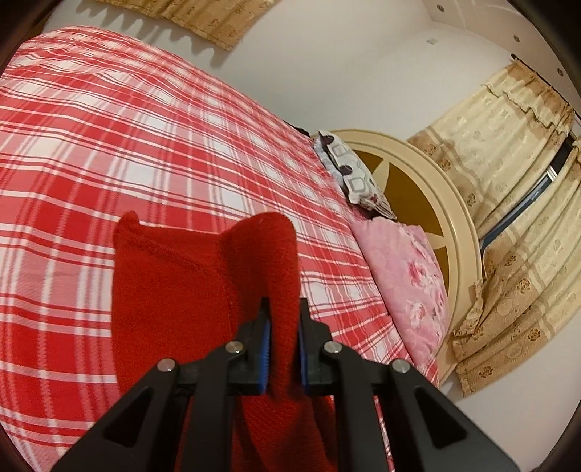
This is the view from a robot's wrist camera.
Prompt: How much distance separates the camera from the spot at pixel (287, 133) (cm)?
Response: 100.9

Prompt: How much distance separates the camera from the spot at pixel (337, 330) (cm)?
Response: 38.6

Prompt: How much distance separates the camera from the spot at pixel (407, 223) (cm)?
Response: 109.5

